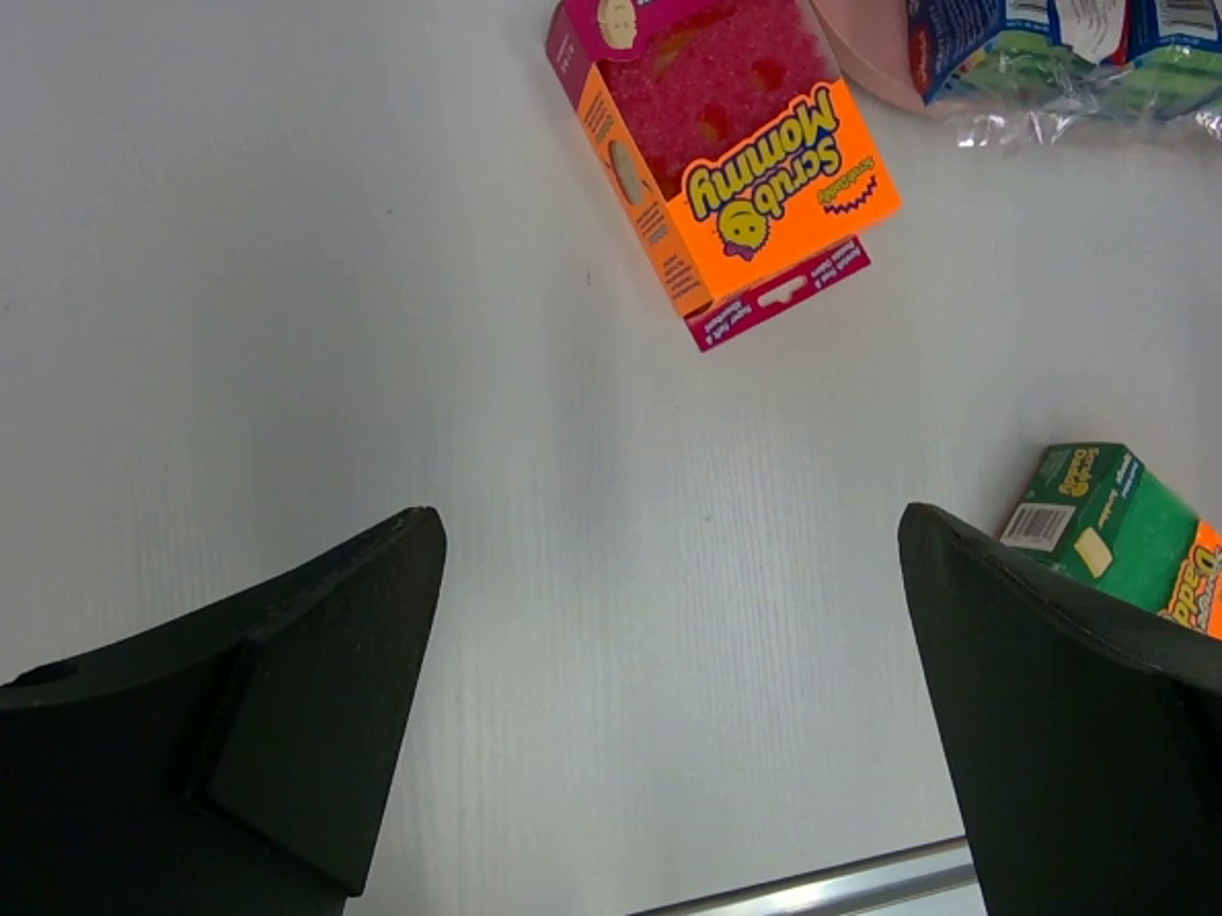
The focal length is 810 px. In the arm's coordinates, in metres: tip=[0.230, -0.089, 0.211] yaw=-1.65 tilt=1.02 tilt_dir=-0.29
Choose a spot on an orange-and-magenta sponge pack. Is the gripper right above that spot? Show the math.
Orange-and-magenta sponge pack: at (709, 95)
Where the gripper would land: (526, 520)
Gap right in the picture ≈ 0.064 m
Gap up in the picture ≈ 0.174 m
Picture right, in the arm's axes = (cos(yaw), sin(yaw)) = (cos(-1.65), sin(-1.65)) = (-0.079, -0.997)
Picture up, in the arm's axes = (-sin(yaw), cos(yaw)) = (0.997, -0.079)
Move = gap right × picture right + gap up × picture up = 0.064 × (-0.079, -0.997) + 0.174 × (0.997, -0.079) = (0.168, -0.078) m
Target = tip + move = (0.230, -0.089) + (0.168, -0.078) = (0.398, -0.167) m
Distance to move = √(0.168² + (-0.078)²) = 0.185 m
Lined up (within 0.02 m)? 0.185 ≥ 0.02, so no
